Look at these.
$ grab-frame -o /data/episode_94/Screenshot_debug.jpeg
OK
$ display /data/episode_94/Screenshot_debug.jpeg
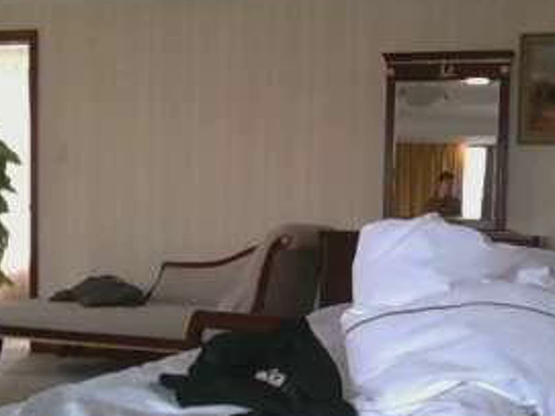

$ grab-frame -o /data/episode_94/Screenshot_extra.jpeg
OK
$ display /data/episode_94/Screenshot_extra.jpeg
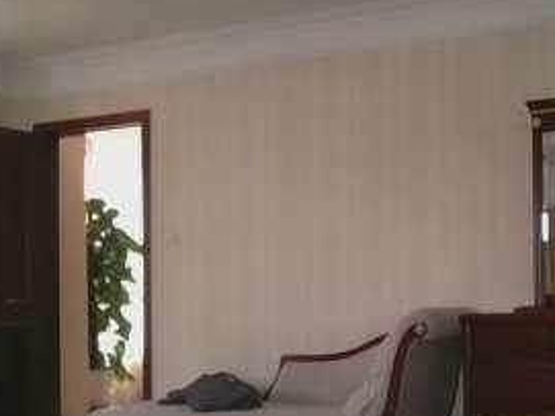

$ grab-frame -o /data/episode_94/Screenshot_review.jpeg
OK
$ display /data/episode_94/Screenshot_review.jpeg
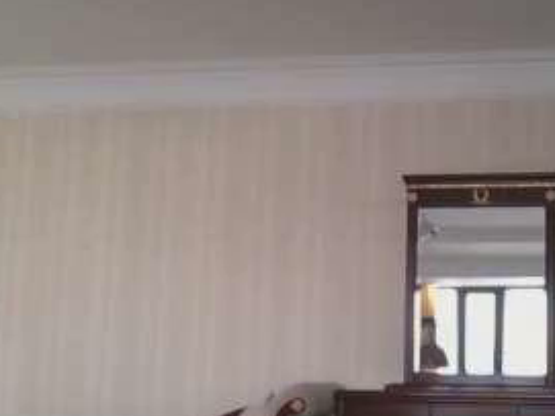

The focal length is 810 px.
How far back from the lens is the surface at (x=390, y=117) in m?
3.91

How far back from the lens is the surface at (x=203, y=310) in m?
3.97

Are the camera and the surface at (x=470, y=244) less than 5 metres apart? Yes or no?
Yes

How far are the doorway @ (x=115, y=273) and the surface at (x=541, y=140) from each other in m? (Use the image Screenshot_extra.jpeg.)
2.92

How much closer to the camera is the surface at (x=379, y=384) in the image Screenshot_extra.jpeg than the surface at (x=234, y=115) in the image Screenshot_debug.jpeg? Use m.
1.60

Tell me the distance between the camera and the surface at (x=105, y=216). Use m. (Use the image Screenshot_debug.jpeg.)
5.27

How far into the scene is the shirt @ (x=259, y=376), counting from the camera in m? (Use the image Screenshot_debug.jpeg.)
1.36

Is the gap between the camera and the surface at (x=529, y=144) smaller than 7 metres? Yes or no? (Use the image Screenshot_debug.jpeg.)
Yes

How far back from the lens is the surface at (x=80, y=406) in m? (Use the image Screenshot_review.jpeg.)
4.03

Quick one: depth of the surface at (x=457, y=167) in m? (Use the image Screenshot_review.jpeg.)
3.77

